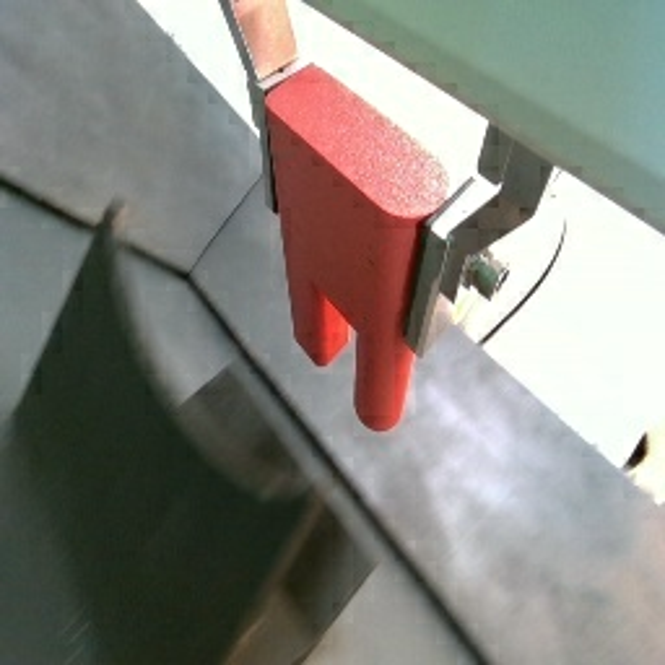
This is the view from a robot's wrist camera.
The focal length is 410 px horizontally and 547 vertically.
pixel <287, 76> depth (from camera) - 13.1cm
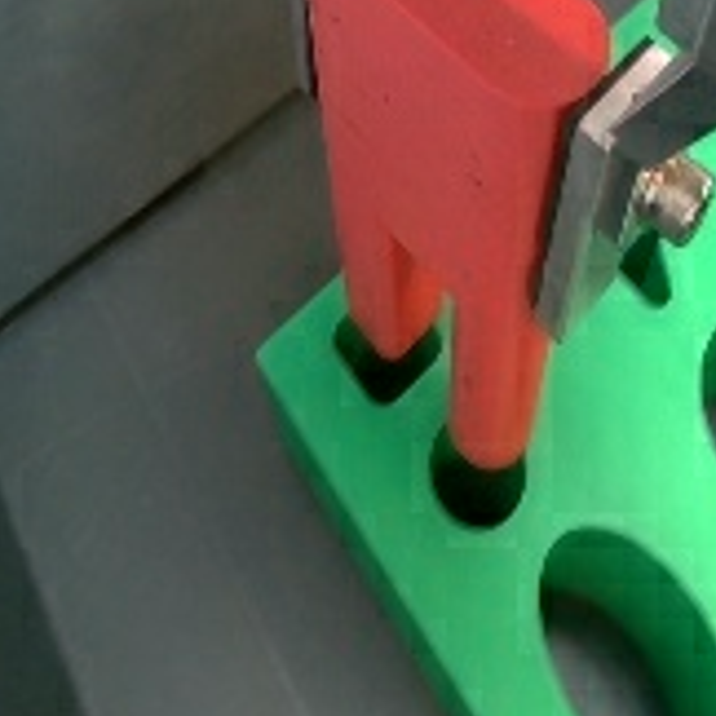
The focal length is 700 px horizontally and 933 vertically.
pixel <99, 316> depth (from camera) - 27.9cm
